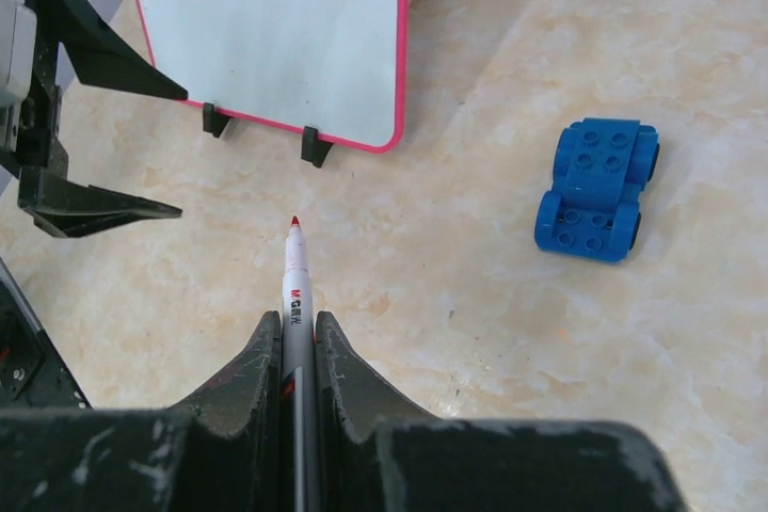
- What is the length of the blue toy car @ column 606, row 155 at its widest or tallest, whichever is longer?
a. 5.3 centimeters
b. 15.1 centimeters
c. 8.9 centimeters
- c. 8.9 centimeters
